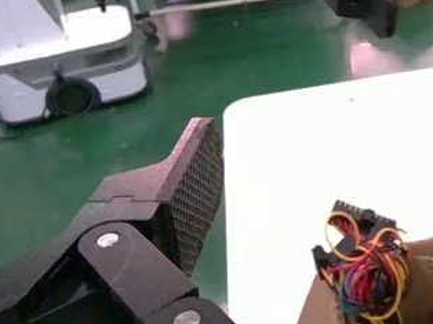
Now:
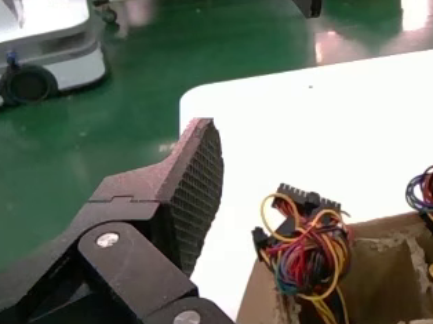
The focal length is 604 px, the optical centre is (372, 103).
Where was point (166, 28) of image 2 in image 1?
[204, 41]
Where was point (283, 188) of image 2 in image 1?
[339, 204]
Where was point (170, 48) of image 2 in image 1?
[208, 61]
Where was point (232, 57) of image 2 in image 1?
[269, 69]
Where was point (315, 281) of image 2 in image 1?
[378, 301]
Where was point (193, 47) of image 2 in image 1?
[231, 59]
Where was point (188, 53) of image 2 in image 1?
[226, 65]
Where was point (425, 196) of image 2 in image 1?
out of view
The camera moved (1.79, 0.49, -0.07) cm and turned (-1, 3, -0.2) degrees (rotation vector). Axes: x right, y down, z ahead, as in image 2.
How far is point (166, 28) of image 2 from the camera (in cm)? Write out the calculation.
Same point in image 1: (204, 41)
Lens distortion: small
Without the rotation = (204, 41) rotated by (1, -3, 0.2) degrees = (169, 29)
Parallax in x = 169 - 166 = 3 px, too small to triangulate
Depth ≈ 267.4 cm
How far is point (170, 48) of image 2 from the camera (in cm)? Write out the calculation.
Same point in image 1: (208, 61)
Lens distortion: small
Without the rotation = (208, 61) rotated by (1, -3, 0.2) degrees = (173, 49)
Parallax in x = 173 - 170 = 3 px, too small to triangulate
Depth ≈ 250.5 cm
